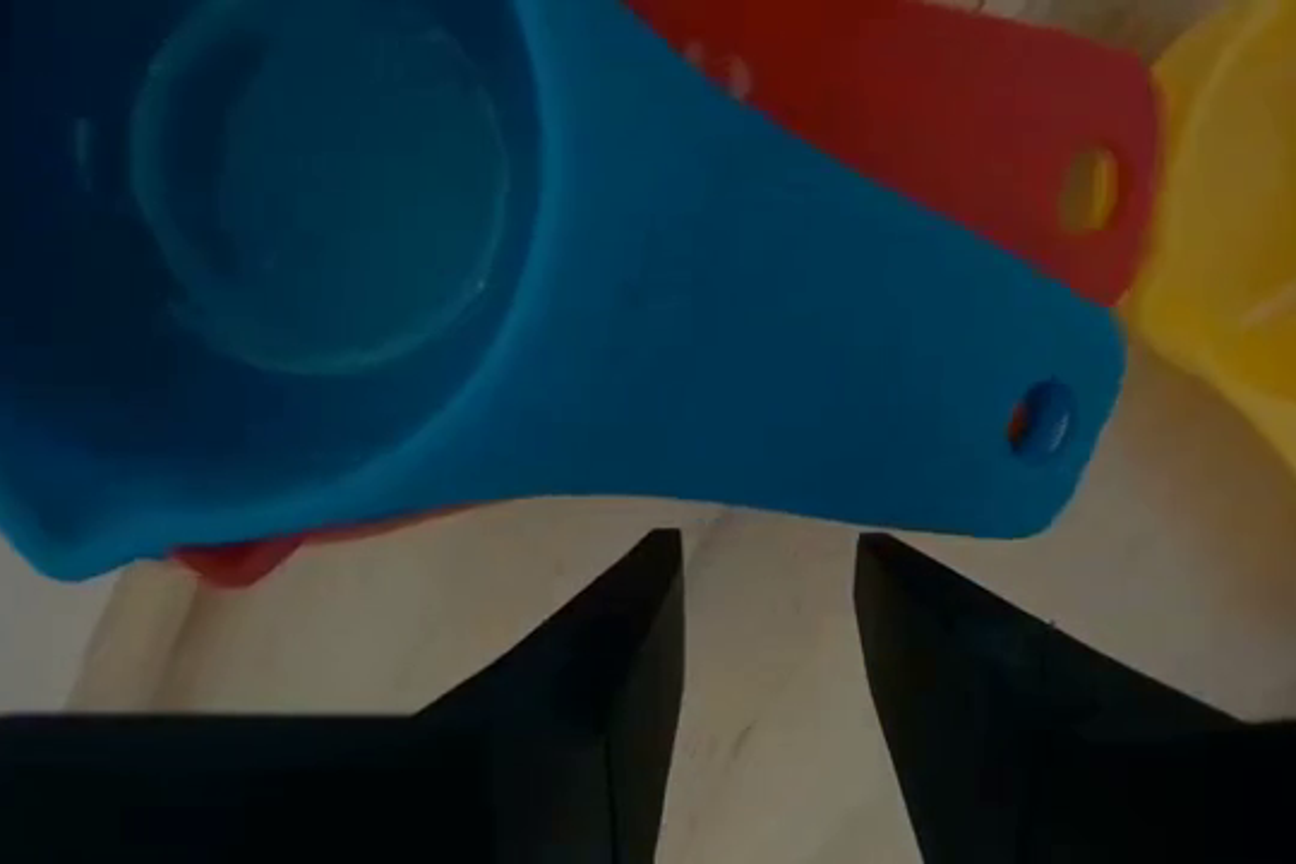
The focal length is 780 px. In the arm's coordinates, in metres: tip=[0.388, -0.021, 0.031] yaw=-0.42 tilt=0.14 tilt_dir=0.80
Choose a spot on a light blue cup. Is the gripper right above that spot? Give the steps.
Light blue cup: pixel (670, 322)
Spot straight below the gripper: (754, 495)
Offset right in the image: about -0.015 m
Offset up in the image: about 0.038 m
Image right, in the arm's axes = (cos(yaw), sin(yaw)) = (cos(-0.42), sin(-0.42)) = (0.913, -0.408)
Image up, in the arm's axes = (-sin(yaw), cos(yaw)) = (0.408, 0.913)
Move = offset right * image right + offset up * image up = -0.015 * (0.913, -0.408) + 0.038 * (0.408, 0.913) = (0.002, 0.041) m
New position = tip + move = (0.388, -0.021) + (0.002, 0.041) = (0.390, 0.020) m
Length of the move = sqrt(0.002^2 + 0.041^2) = 0.041 m
Lined up (within 0.02 m)? 0.041 >= 0.02, so no
